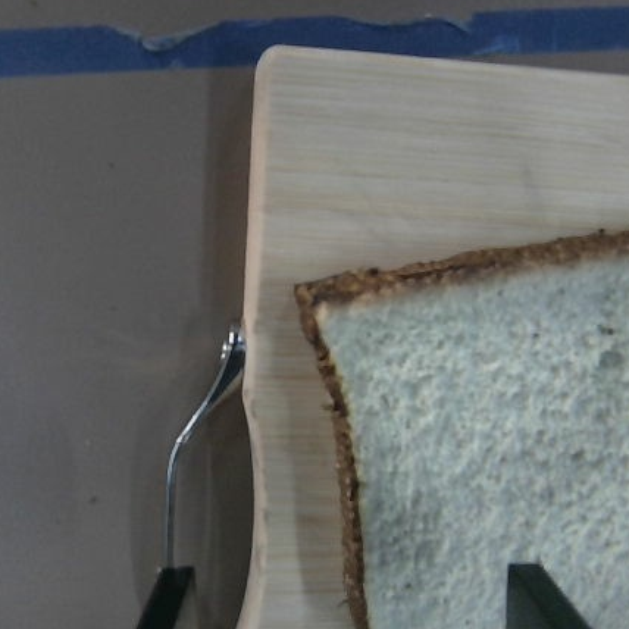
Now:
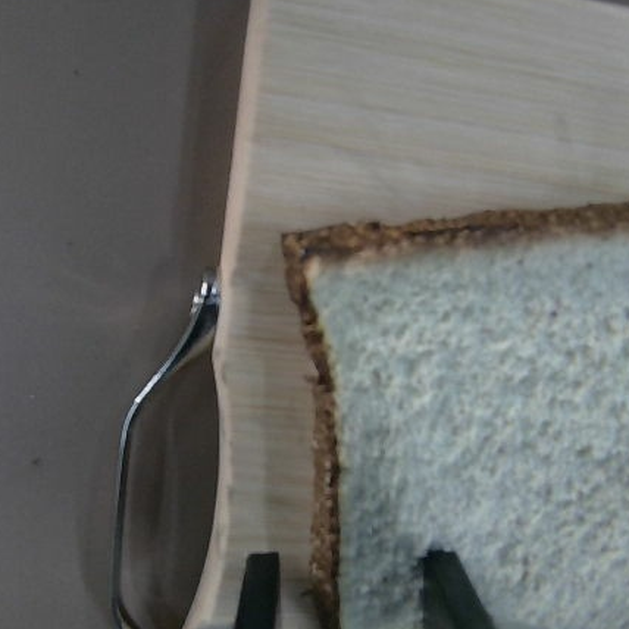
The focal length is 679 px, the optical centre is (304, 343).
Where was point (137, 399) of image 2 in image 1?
[178, 438]
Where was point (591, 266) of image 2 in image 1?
[563, 292]
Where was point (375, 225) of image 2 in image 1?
[374, 271]
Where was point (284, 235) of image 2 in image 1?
[296, 287]
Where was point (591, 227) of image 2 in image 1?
[559, 258]
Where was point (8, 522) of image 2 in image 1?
[71, 556]
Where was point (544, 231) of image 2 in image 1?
[518, 265]
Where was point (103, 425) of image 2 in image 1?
[150, 463]
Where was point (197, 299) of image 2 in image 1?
[226, 346]
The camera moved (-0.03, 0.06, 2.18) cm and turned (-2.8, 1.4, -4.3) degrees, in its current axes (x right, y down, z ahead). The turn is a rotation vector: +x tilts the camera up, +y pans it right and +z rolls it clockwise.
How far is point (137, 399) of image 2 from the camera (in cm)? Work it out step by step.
Same point in image 1: (178, 438)
Lens distortion: small
Without the rotation = (178, 438) rotated by (2.8, -1.4, 4.3) degrees = (156, 394)
Parallax in x = 156 - 137 = 19 px
Pixels from centre = 156 - 304 = -148 px
Depth = (focal length * move right - pixels from centre * move ahead) / parallax = (679 * (-0.03) - (-148) * 2.18) / 19 = (-20.37 - (-322.64)) / 19 = 302.27 / 19 = 15.9 cm
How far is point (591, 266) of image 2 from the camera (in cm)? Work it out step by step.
Same point in image 1: (563, 292)
Lens distortion: small
Without the rotation = (563, 292) rotated by (2.8, -1.4, 4.3) degrees = (550, 278)
Parallax in x = 550 - 591 = -41 px
Pixels from centre = 550 - 304 = 246 px
Depth = (focal length * move right - pixels from centre * move ahead) / parallax = (679 * (-0.03) - 246 * 2.18) / (-41) = (-20.37 - 536.28) / (-41) = -556.65 / (-41) = 13.6 cm
